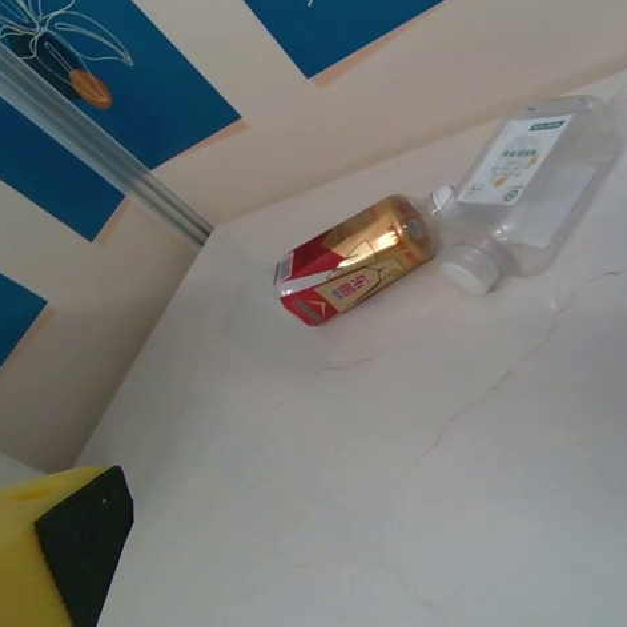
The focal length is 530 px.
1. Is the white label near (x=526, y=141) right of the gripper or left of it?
right
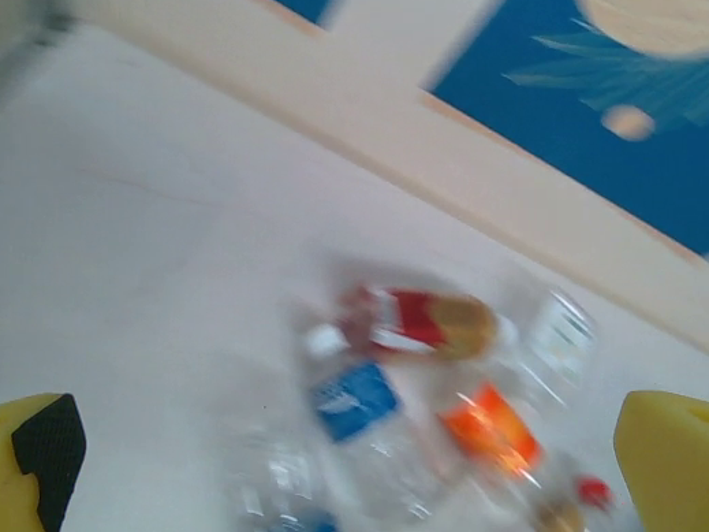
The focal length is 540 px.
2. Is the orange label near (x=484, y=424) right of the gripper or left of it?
right
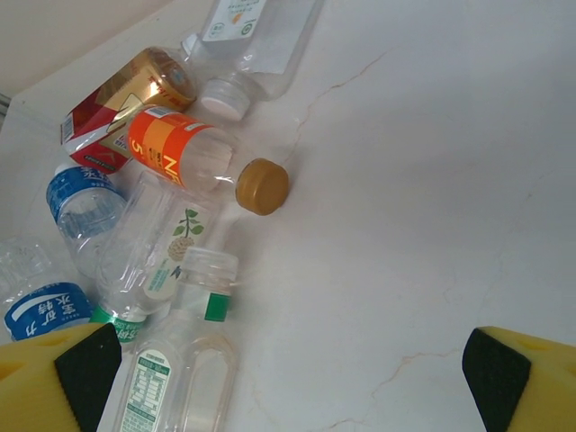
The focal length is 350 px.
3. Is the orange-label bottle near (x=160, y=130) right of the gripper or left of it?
left
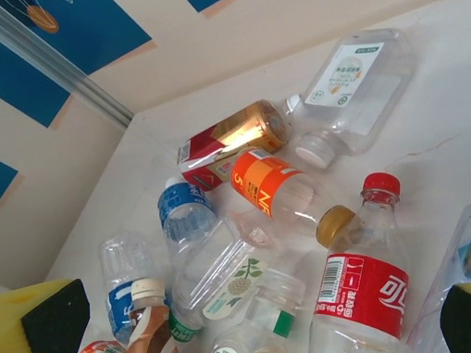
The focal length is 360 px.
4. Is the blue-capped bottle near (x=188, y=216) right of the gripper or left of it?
left
